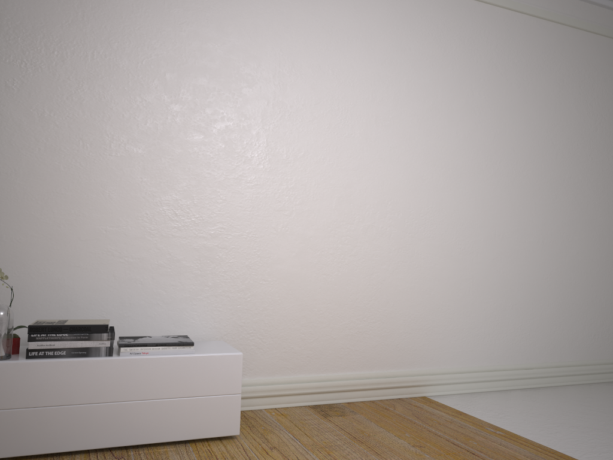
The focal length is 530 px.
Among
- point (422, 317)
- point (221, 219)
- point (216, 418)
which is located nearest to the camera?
point (216, 418)

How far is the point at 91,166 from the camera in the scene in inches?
114

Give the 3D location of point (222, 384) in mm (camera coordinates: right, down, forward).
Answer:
(-513, 752, 2586)

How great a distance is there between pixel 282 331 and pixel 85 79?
5.98ft

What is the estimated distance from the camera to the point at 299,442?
260 cm

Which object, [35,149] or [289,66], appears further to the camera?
[289,66]

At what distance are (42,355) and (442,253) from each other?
2547mm

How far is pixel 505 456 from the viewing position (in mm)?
2492

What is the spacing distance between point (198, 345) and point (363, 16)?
7.89 ft

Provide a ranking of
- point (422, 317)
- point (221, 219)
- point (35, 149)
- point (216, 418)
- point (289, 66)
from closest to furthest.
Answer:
point (216, 418) < point (35, 149) < point (221, 219) < point (289, 66) < point (422, 317)

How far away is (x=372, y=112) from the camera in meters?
3.60

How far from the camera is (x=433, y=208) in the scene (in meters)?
3.76

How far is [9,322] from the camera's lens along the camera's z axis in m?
2.29

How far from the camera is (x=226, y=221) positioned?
3.17 m

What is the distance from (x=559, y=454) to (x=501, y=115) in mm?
2473

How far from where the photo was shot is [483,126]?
3.98 m

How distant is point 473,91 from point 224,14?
74.1 inches

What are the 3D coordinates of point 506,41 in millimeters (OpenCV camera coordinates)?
(1380, -1461, 4104)

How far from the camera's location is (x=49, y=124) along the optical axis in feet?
9.25

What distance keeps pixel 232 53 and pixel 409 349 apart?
88.1 inches

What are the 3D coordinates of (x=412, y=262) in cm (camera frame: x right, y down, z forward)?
(58, 22, 366)

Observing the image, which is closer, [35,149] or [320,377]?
[35,149]

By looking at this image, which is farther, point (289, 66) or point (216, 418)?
point (289, 66)
